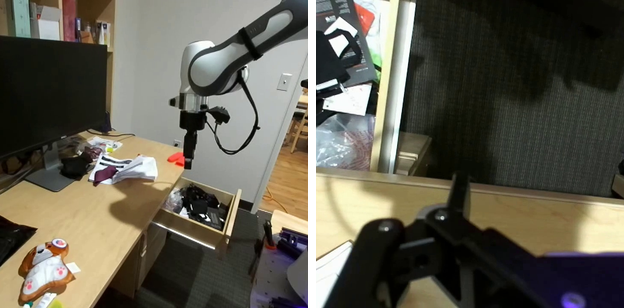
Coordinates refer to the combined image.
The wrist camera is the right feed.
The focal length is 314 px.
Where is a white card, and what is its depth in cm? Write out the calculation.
Pixel: (350, 100)
Edges: (345, 113), (348, 87)
Apparent size = √((348 − 345)² + (113 − 87)²) = 26 px
Real size ≈ 3.9 cm
Depth = focal length × real size / apparent size = 314 × 3.9 / 26 = 47.1 cm
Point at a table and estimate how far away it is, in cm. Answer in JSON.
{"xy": [517, 218], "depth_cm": 39.0}
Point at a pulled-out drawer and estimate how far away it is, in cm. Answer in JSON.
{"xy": [386, 86], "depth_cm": 46.0}
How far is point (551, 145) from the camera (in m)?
1.150
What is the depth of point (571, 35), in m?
1.064
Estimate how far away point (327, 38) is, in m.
0.442
